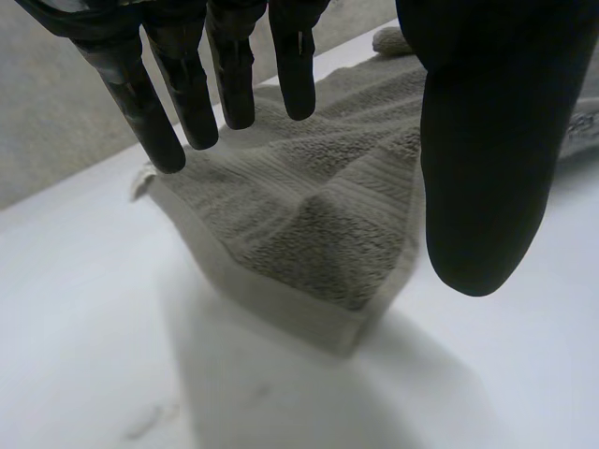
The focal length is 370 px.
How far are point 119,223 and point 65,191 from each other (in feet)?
0.795

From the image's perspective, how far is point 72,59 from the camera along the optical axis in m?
0.555

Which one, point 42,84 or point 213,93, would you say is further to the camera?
point 213,93

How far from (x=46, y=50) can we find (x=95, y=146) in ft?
0.488

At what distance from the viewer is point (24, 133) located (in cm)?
56.1

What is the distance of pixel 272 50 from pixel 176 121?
0.736 feet

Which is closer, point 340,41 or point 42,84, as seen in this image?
point 42,84

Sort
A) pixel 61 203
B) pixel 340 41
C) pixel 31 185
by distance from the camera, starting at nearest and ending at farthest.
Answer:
pixel 61 203 < pixel 31 185 < pixel 340 41

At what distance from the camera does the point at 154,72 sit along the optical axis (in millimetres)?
609

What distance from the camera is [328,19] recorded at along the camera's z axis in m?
0.713

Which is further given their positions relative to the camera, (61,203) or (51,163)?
(51,163)

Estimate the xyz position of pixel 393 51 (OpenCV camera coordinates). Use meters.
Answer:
(0.131, -0.247, 0.512)

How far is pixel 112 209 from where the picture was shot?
0.409 m

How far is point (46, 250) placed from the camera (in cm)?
38.0

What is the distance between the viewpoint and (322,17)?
0.704 meters

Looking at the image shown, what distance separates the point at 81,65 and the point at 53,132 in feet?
0.372

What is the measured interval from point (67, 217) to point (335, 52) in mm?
537

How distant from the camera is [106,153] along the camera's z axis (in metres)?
0.622

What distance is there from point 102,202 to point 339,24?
1.860 feet

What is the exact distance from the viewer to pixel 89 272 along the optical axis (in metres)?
0.304

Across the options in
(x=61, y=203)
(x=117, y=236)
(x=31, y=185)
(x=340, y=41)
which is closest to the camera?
(x=117, y=236)

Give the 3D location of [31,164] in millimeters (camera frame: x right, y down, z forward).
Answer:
(-428, -101, 579)

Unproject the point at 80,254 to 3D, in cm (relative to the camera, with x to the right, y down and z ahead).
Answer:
(-20.6, 2.6, 34.1)
